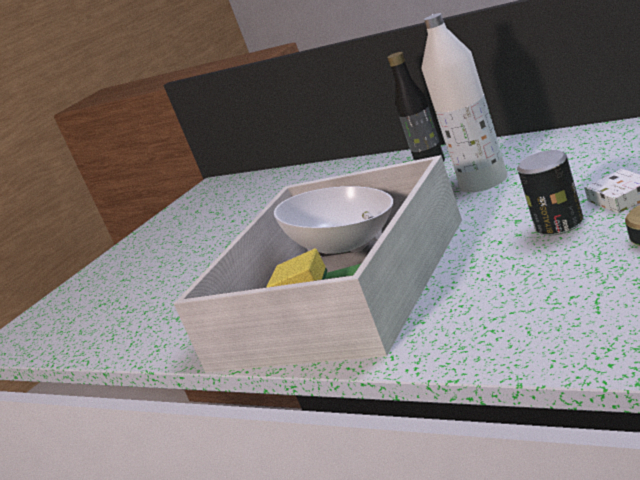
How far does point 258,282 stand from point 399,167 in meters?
0.30

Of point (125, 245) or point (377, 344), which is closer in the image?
point (377, 344)

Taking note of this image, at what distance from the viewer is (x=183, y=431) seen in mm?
1080

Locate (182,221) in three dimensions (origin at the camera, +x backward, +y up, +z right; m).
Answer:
(-2.122, 0.042, -0.309)

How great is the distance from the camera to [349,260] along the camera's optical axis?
1581 millimetres

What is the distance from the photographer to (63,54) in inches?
159.63

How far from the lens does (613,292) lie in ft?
3.94

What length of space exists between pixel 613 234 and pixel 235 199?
100.1cm

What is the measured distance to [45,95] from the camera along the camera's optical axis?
3984 millimetres

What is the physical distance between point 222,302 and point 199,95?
104.4 centimetres

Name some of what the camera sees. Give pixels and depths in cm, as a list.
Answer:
- can (550,192): 137.1 cm

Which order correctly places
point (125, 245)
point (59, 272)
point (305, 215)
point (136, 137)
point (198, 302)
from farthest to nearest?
point (59, 272) → point (136, 137) → point (125, 245) → point (305, 215) → point (198, 302)

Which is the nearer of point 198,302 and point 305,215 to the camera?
point 198,302

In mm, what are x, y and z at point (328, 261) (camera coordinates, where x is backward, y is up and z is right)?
(-1609, -37, 14)

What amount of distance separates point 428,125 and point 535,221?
1.568 ft

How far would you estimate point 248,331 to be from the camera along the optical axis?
1328mm

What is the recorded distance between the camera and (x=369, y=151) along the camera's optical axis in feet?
6.81

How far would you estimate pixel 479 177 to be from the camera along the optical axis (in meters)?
1.65
